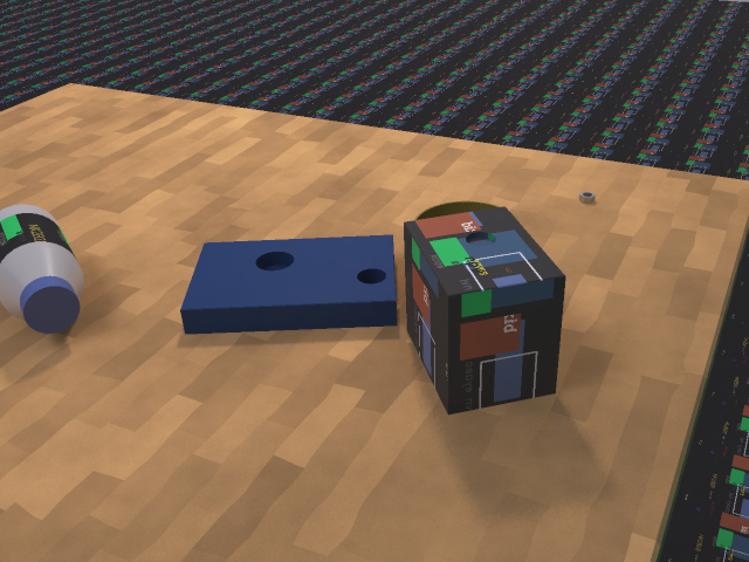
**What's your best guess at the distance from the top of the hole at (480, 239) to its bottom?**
~3 millimeters

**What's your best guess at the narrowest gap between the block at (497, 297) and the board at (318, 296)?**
~7 millimeters

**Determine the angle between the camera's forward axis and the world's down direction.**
~58 degrees

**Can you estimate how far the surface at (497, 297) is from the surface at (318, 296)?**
~130 millimeters

